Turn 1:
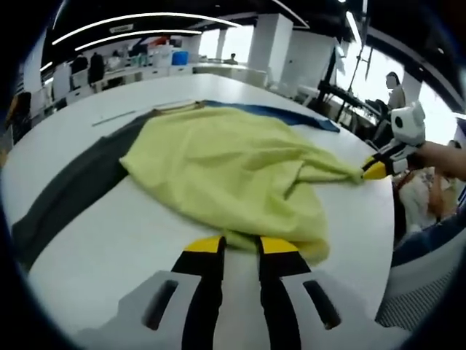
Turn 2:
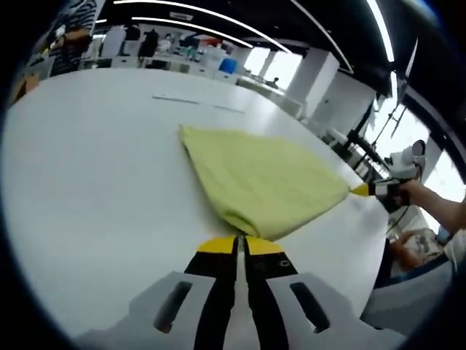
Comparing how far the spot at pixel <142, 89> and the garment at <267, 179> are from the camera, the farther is the spot at pixel <142, 89>.
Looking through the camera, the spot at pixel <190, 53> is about 398.1 cm away.
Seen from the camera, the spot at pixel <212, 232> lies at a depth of 13.7 cm.
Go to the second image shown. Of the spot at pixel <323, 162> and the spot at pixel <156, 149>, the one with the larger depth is the spot at pixel <323, 162>.
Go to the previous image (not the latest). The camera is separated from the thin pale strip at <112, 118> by 26.2 cm.
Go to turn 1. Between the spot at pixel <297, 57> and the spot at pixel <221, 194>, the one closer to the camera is the spot at pixel <221, 194>.
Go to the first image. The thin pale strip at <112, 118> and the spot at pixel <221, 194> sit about 34.7 cm from each other.
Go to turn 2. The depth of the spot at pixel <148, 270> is 8.7 cm.
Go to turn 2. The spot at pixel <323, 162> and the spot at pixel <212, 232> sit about 39.9 cm from each other.
